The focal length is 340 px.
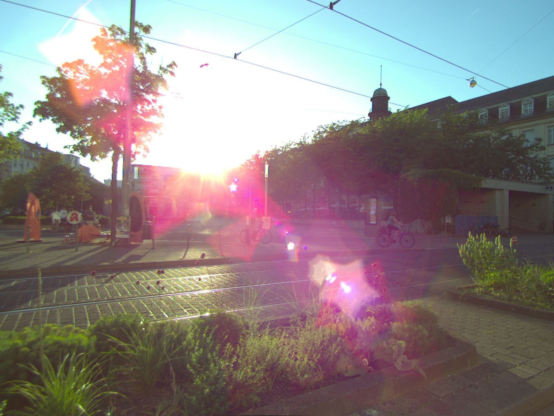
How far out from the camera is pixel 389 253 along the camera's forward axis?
13.1 m

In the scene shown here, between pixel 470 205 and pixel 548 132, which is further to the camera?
pixel 548 132

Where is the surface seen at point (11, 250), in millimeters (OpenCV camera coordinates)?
(-9142, 1392, 11506)

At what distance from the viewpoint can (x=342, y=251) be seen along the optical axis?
1335 cm

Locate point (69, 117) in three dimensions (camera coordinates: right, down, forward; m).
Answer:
(-8.30, -3.48, 13.43)

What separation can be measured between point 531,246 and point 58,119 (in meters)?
22.7

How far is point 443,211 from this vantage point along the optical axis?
26884 millimetres

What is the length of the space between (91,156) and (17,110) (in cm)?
802

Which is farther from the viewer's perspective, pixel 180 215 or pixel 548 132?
pixel 548 132

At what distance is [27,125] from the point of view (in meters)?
20.4

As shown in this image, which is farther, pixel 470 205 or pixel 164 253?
pixel 470 205

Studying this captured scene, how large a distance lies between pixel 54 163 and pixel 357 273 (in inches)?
1130

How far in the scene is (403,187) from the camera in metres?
29.8

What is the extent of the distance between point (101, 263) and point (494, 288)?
8.84m

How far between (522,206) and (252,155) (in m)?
35.9

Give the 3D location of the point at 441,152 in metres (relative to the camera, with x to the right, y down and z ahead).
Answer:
(19.39, -6.22, 40.73)

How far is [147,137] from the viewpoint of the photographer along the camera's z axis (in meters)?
14.9

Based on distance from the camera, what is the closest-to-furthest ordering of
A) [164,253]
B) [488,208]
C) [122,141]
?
[164,253]
[122,141]
[488,208]

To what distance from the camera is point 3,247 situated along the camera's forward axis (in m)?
12.3

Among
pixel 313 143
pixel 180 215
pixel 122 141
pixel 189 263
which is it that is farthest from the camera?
pixel 180 215

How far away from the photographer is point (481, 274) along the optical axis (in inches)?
247

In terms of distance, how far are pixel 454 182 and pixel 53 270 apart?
2799cm

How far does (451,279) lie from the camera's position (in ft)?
25.7
